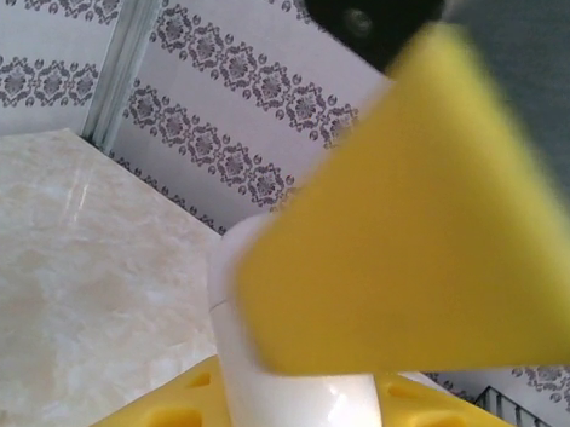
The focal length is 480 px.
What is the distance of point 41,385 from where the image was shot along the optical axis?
1.209ft

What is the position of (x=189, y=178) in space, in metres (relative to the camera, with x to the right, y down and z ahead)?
(-0.154, -0.056, 0.777)

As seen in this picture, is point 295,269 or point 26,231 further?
point 26,231

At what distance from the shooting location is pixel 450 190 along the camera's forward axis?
0.04 meters

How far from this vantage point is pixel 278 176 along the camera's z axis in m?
0.72

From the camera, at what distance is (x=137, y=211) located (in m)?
0.64

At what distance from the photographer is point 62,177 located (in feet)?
2.06

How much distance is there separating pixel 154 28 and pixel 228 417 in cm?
76.7

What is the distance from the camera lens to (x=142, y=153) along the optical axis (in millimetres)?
800

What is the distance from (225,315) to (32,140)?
70.3cm

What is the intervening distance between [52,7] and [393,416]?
70.1cm

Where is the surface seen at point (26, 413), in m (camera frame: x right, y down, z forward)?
(-0.186, 0.144, 0.344)

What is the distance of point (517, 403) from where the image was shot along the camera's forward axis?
652 mm

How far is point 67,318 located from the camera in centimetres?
43.4

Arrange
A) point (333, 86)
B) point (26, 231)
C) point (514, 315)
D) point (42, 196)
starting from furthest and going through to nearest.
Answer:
1. point (333, 86)
2. point (42, 196)
3. point (26, 231)
4. point (514, 315)

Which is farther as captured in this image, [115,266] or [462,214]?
[115,266]

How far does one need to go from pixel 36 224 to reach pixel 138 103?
32.0 cm
